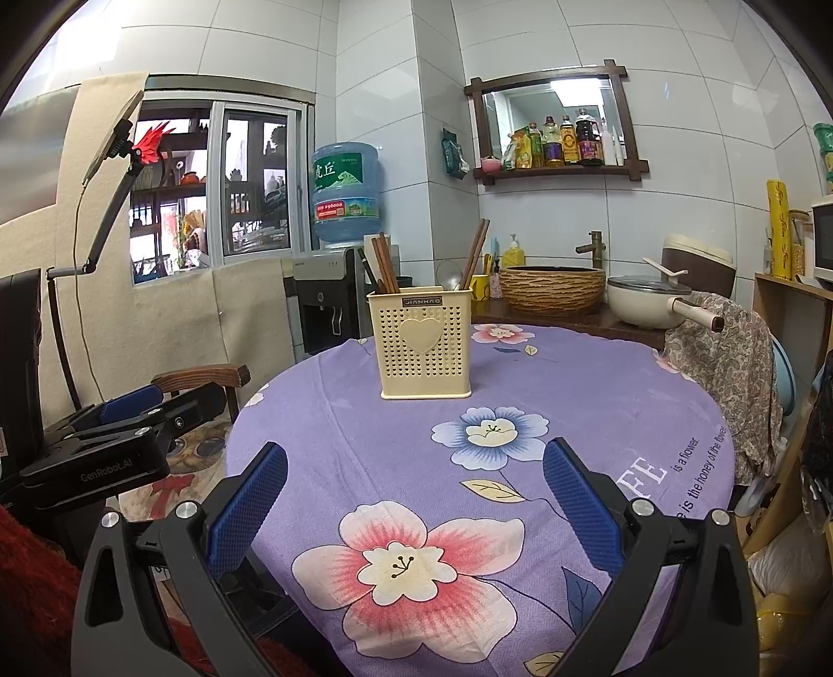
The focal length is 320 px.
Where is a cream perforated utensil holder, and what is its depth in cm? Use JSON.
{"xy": [420, 325], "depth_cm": 42.9}
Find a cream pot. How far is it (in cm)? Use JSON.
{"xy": [643, 302], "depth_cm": 68.9}
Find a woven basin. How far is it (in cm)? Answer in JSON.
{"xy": [551, 290], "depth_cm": 88.8}
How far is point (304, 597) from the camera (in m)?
0.17
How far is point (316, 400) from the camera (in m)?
0.47
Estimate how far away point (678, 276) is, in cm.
67.0
